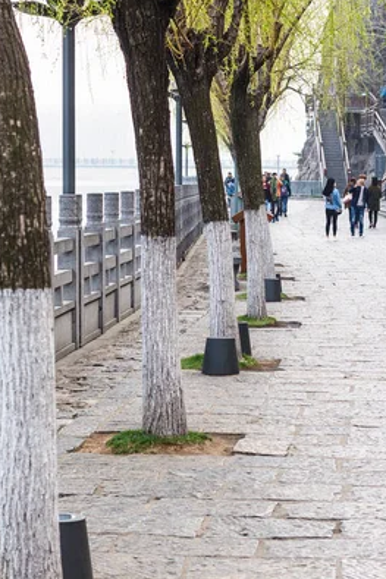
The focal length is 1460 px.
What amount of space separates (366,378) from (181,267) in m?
17.5

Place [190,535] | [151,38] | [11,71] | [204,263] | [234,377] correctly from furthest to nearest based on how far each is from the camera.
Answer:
[204,263]
[234,377]
[151,38]
[190,535]
[11,71]

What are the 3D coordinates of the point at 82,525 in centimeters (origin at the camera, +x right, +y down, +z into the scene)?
(-44, 95, 589)

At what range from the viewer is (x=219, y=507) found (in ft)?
24.5

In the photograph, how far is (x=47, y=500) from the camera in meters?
5.40

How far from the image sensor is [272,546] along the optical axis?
669 cm

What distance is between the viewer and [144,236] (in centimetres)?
963

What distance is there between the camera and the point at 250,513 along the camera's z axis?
7.34m

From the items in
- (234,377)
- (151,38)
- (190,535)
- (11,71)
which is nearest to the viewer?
(11,71)

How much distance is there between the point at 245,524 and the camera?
7.12m

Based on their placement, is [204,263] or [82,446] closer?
[82,446]

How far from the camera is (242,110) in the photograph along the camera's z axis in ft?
58.2

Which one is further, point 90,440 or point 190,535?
point 90,440

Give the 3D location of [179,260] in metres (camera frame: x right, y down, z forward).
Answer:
(-0.28, -0.63, 31.11)

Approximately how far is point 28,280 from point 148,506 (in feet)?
8.35

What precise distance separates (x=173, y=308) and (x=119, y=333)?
752 cm

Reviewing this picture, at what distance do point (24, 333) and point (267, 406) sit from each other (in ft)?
19.0

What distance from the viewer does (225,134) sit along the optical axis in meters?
49.5

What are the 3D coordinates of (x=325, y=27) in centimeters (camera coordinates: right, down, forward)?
(158, -314, 1736)

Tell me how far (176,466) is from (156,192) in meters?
1.93

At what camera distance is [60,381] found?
12.7 meters

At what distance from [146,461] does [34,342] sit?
3615 mm
